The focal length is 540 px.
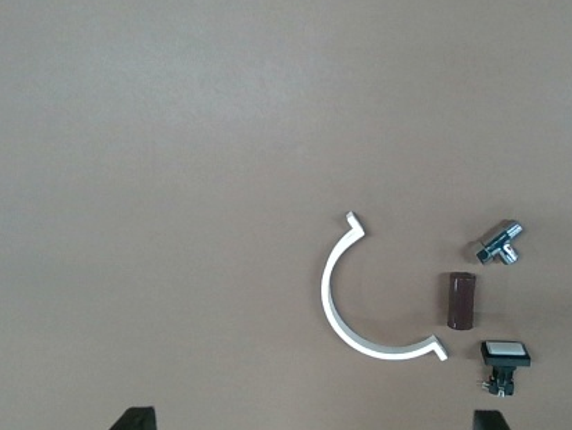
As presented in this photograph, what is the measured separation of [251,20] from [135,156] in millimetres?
203

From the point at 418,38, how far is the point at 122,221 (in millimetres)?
398

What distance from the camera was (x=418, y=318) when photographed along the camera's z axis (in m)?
0.614

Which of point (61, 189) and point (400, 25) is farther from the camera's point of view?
point (61, 189)

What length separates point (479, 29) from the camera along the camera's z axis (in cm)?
56.1

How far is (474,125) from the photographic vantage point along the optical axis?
0.575 metres

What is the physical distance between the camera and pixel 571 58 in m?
0.548

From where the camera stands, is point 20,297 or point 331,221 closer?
point 331,221

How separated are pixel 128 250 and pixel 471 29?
0.465 metres

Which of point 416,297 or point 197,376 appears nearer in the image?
point 416,297

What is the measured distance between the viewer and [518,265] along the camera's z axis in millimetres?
586

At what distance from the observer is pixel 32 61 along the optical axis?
0.650m

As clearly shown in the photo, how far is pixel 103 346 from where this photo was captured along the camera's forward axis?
2.251 ft

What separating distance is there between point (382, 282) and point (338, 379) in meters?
0.133

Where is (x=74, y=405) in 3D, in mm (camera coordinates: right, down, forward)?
(-268, 243, 705)

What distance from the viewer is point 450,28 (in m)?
0.566

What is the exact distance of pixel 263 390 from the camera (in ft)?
2.162

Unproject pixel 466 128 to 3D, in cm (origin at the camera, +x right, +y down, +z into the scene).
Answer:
(19.8, -9.5, 57.7)

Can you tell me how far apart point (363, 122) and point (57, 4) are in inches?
14.37

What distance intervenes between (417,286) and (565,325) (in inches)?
7.05

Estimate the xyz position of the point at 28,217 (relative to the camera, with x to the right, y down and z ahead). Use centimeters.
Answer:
(-30.5, 0.3, 67.8)
